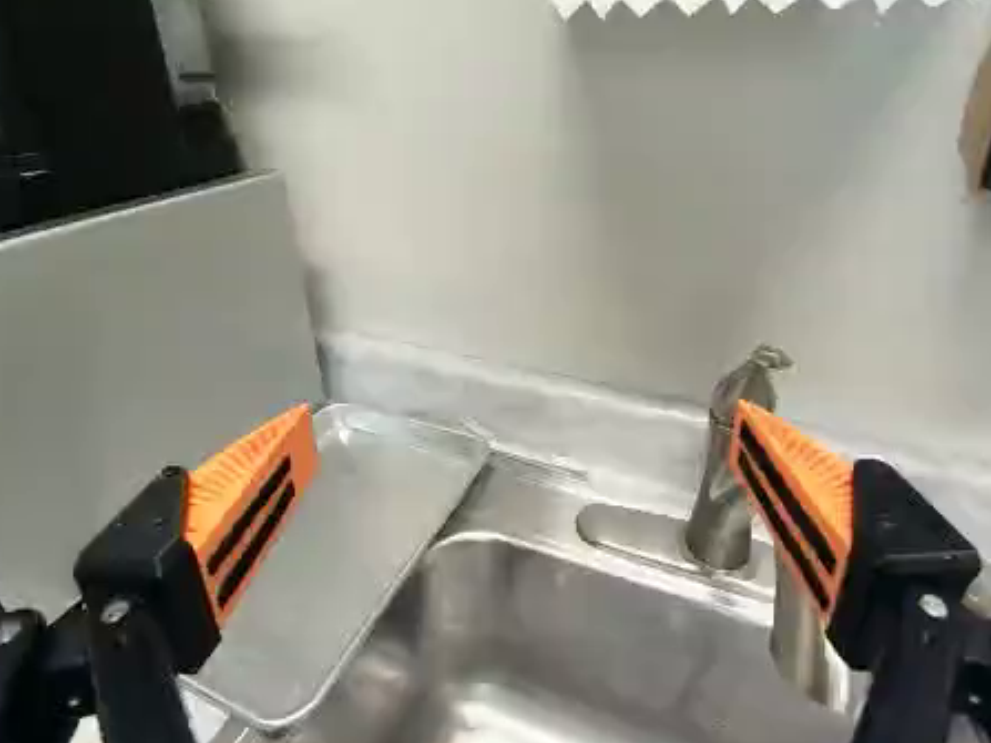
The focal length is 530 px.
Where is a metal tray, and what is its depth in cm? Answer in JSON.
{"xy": [393, 475], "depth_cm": 59.9}
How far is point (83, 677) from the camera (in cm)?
10.1
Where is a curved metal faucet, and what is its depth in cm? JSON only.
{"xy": [717, 528], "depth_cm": 45.5}
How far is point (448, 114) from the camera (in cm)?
54.0
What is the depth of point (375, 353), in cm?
67.4
